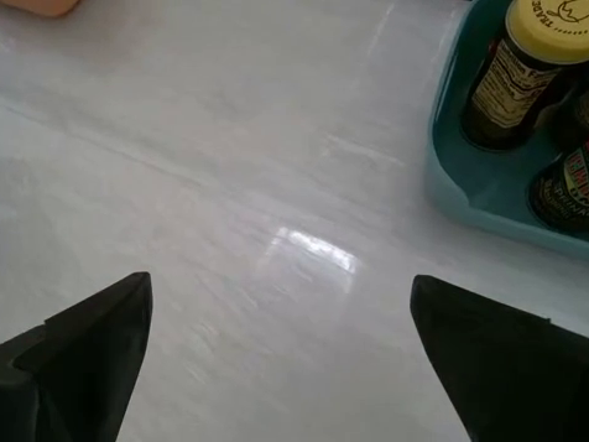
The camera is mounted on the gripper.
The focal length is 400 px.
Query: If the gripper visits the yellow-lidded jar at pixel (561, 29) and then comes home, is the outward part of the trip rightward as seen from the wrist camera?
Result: Yes
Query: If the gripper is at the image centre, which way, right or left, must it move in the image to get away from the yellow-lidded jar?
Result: Left
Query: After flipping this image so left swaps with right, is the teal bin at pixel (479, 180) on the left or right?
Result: Left
